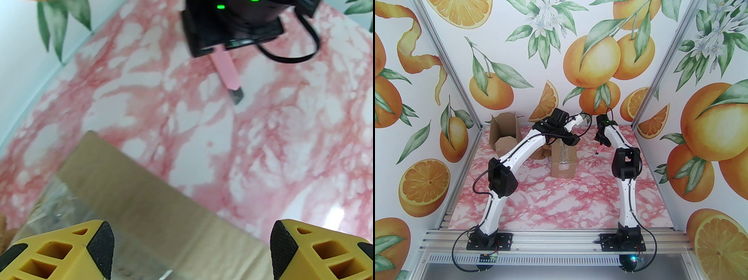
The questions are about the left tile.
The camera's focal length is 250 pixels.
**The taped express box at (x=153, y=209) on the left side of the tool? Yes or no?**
Yes

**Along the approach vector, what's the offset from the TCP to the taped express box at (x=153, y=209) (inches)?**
1.7

